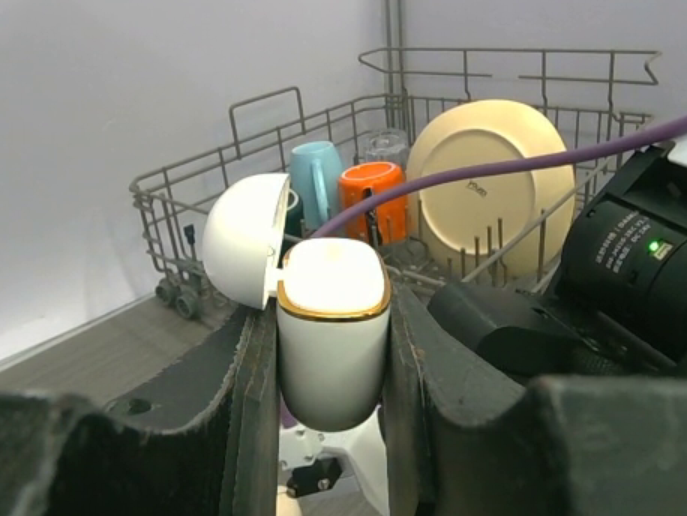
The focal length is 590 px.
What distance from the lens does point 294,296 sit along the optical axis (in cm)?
11.6

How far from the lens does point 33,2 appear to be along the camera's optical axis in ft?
1.955

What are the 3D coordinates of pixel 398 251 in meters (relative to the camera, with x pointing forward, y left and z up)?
(0.733, -0.068, 0.009)

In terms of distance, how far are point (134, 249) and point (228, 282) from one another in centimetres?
67.7

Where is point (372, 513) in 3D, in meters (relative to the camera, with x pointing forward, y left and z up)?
(0.446, -0.022, -0.189)

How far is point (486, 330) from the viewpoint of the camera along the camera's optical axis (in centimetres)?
19.4

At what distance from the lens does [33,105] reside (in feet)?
2.051

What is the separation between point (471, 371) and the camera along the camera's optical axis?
3.55 inches

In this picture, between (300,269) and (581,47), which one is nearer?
(300,269)

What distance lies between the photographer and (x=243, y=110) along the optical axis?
816 millimetres

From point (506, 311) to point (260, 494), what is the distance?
13.6 cm

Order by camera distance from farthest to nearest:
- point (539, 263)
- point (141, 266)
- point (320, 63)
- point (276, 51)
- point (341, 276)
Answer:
1. point (320, 63)
2. point (276, 51)
3. point (141, 266)
4. point (539, 263)
5. point (341, 276)

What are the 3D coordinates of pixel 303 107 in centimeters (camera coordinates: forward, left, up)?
(89.7, 6.1, 23.3)

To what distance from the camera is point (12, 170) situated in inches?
24.80

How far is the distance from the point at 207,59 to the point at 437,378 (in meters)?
0.750

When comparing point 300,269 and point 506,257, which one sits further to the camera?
point 506,257

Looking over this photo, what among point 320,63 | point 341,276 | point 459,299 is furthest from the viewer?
point 320,63

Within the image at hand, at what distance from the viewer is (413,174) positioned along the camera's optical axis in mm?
685

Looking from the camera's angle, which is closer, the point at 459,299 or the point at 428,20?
the point at 459,299

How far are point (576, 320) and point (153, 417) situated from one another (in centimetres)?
20.3

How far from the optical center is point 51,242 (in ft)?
2.242

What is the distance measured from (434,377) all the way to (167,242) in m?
0.723

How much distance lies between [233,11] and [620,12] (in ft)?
1.663
